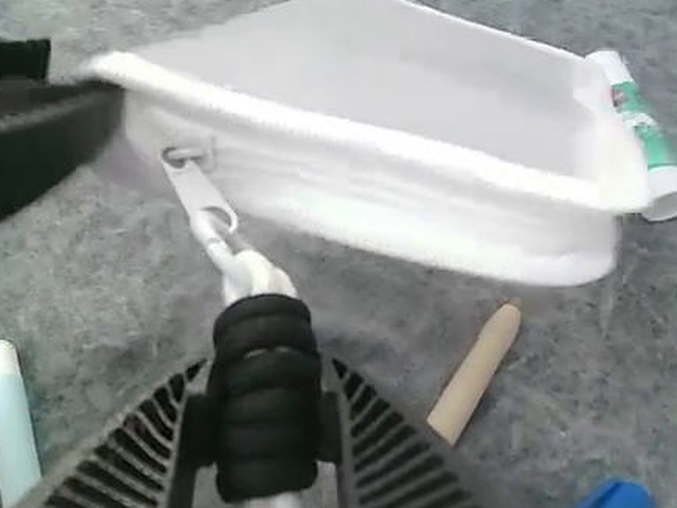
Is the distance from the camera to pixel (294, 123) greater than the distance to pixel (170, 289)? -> no
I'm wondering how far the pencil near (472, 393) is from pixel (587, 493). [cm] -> 4.5 centimetres
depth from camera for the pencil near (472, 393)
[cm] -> 23.3 centimetres
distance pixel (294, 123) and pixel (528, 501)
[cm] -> 14.3 centimetres
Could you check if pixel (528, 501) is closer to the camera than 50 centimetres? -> yes
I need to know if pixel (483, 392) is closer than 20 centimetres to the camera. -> no
